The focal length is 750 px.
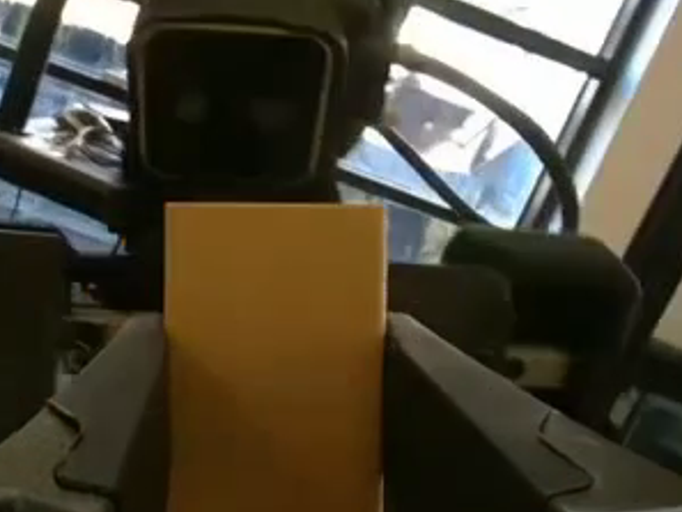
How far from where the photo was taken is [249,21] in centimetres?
15.7

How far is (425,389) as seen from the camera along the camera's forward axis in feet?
0.281

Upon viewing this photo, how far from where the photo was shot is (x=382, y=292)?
0.321 ft

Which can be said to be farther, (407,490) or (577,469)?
(407,490)

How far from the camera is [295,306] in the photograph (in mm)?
97

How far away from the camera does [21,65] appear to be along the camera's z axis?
1.065 meters

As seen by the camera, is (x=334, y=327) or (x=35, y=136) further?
(x=35, y=136)

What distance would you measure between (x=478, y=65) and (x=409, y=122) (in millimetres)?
391

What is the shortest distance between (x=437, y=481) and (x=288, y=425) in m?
0.022

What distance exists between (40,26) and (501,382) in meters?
1.141

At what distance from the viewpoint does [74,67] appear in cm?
300.3

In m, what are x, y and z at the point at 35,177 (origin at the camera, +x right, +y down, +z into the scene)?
(-0.442, -0.112, 1.015)

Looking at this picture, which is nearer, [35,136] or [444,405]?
[444,405]

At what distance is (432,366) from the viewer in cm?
8.9

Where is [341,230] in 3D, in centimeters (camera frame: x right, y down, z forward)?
(0.0, -0.3, 9.6)

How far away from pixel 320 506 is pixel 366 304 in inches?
1.06

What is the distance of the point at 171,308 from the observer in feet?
0.308

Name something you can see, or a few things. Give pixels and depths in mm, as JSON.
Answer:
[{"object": "tan wooden block", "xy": [269, 377], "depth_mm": 97}]
